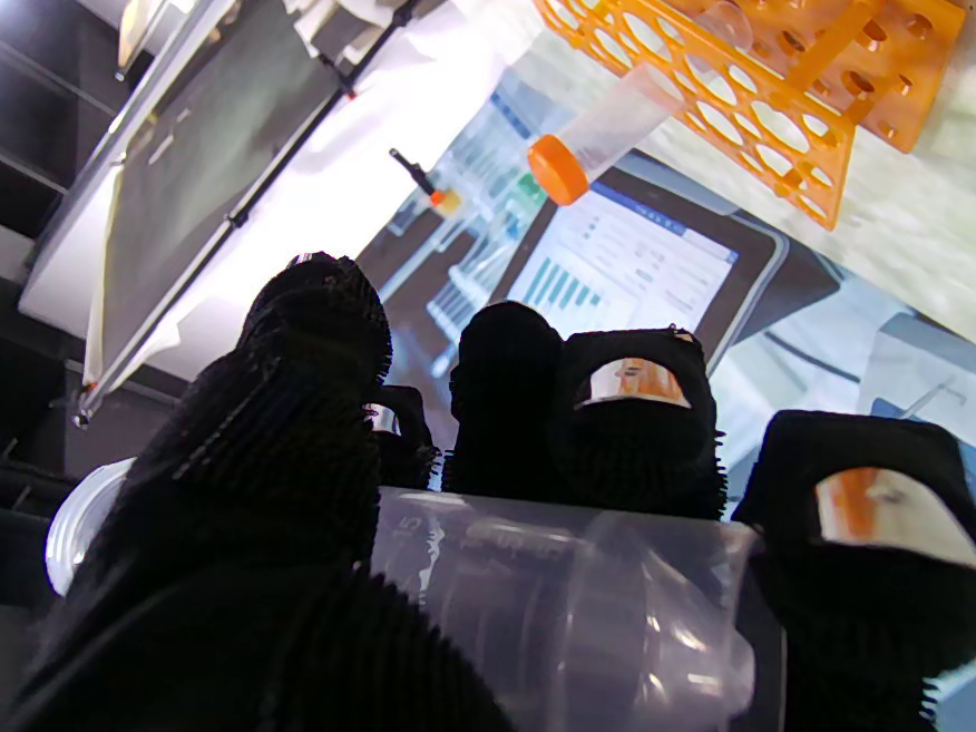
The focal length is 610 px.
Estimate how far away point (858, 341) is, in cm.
60.7
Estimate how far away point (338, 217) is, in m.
1.21
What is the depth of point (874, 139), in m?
0.30
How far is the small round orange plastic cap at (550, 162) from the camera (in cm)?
28.8
